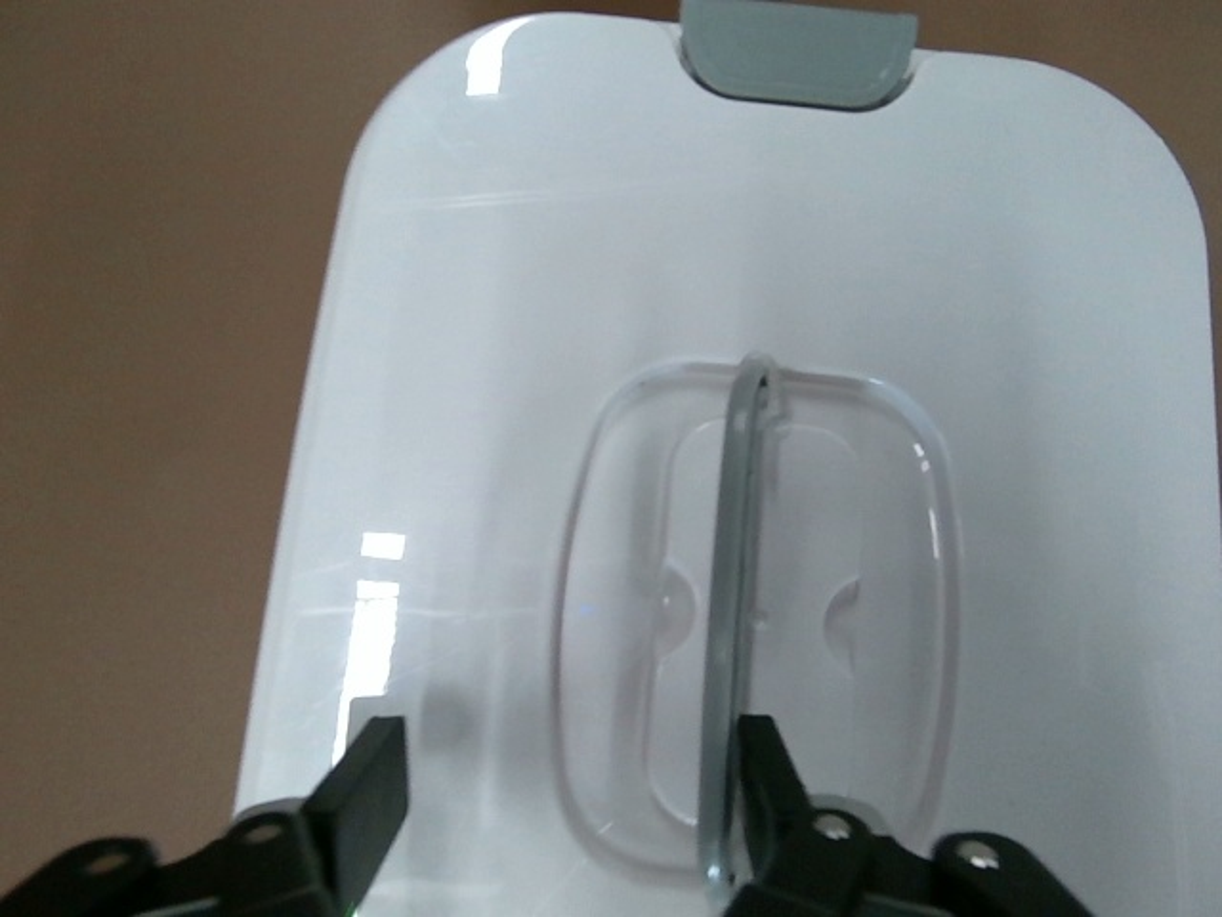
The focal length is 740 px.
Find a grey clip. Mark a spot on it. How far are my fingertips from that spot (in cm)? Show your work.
Where the fingertips would meet: pixel (570, 746), depth ≈ 16.4 cm
Grey clip: pixel (800, 46), depth ≈ 23.0 cm
Ahead = object depth - fingertip depth = 23.0 - 16.4 = 6.6 cm
Right of the fingertips ≈ 6.8 cm
Down from the fingertips ≈ -19.4 cm
Distance = √(ahead² + right² + down²) = √(6.6² + 6.8² + (-19.4)²) = 21.6 cm
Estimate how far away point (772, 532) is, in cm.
20.6
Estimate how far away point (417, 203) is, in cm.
22.2
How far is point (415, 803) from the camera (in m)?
0.188
